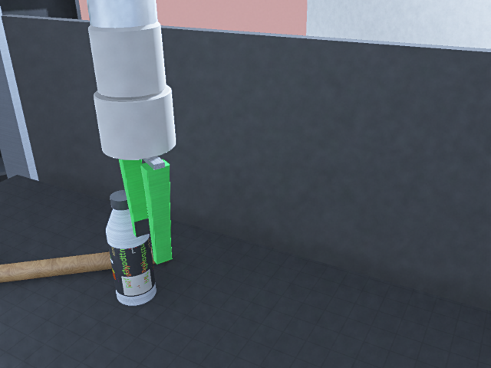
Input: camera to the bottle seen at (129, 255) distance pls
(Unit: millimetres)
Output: In this image, the depth of the bottle seen at (129, 255) is roughly 615mm.
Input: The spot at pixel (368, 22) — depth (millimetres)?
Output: Relative to the camera, the spot at pixel (368, 22) sits at a depth of 4545mm.
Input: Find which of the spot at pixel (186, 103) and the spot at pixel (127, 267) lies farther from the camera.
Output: Between the spot at pixel (186, 103) and the spot at pixel (127, 267), the more distant from the lens is the spot at pixel (186, 103).
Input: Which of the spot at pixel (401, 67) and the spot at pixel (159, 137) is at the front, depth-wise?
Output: Weighing the spot at pixel (401, 67) against the spot at pixel (159, 137) for camera distance, the nearer is the spot at pixel (159, 137).
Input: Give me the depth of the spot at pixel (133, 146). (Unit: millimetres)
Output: The z-distance from the camera to the spot at pixel (133, 146) is 456mm.
